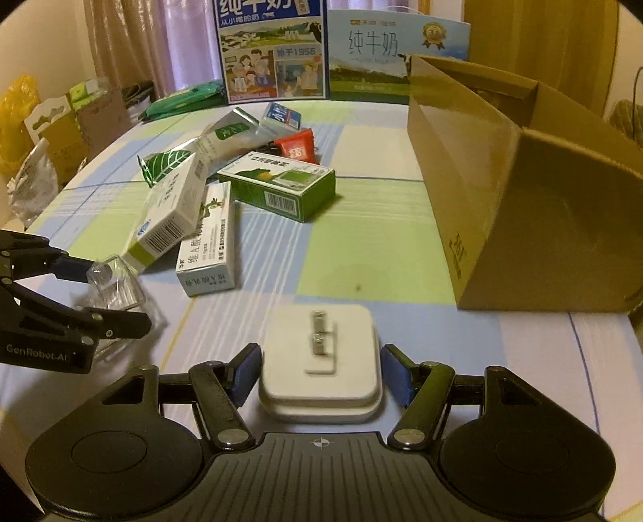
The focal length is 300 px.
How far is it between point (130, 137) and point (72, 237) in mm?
342

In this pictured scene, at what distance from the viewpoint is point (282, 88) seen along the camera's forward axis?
0.53 meters

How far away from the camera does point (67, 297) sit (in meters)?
0.22

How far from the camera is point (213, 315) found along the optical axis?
0.20 metres

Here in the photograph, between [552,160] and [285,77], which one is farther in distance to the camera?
[285,77]

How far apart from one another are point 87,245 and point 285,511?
36.0 cm

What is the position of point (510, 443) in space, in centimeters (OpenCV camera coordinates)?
(4.0, 3.5, 4.7)

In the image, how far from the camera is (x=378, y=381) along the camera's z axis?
11.9 centimetres

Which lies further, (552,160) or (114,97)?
(114,97)

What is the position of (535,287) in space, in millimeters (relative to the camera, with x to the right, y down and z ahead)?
(147, 7, 168)

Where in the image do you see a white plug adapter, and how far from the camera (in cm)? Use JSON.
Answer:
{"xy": [322, 353], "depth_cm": 12.5}

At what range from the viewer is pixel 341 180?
1.040 ft

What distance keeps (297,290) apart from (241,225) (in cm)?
10.0

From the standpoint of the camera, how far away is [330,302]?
0.21 metres

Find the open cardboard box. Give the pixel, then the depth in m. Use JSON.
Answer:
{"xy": [523, 209], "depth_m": 0.128}

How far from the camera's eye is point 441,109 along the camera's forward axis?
0.702ft

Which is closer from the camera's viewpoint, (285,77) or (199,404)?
(199,404)

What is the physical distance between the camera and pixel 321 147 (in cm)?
37.7

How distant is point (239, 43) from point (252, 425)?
0.64 m

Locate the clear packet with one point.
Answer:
(117, 281)
